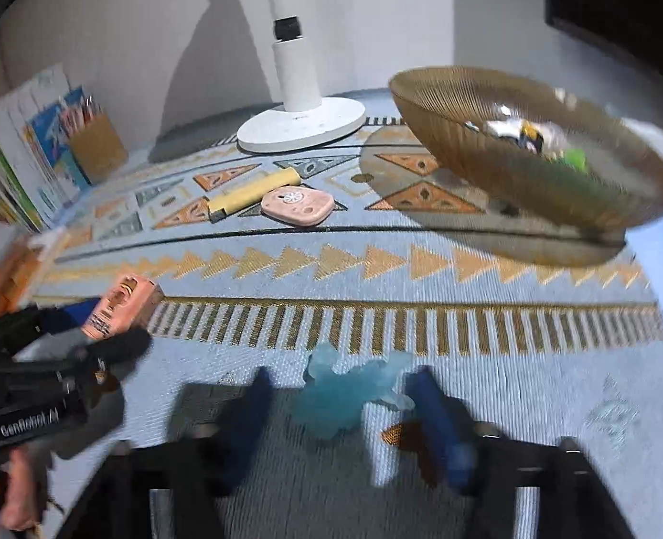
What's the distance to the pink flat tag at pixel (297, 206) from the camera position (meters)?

I'd estimate 0.200 meters.

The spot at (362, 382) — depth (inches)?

4.8 inches, roughly.

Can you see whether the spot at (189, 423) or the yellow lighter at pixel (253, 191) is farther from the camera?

My answer is the yellow lighter at pixel (253, 191).

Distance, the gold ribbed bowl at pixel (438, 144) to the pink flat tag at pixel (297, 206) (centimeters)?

10.2 centimeters or so.

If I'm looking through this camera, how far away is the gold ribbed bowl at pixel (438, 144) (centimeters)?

It's about 16.1 centimeters away.

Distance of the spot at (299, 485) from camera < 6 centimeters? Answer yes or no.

No.

